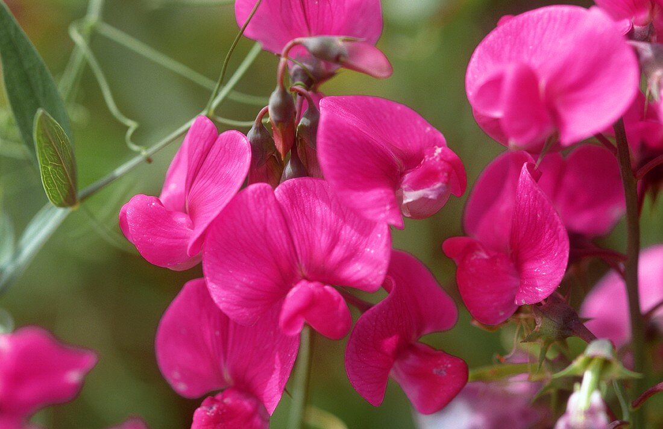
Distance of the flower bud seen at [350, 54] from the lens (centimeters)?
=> about 15cm
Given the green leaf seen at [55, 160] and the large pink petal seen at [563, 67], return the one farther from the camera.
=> the green leaf
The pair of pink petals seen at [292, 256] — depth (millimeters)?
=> about 155mm
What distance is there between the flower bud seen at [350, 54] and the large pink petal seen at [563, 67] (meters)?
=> about 0.03m
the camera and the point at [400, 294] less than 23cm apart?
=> yes
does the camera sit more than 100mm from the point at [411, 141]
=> yes
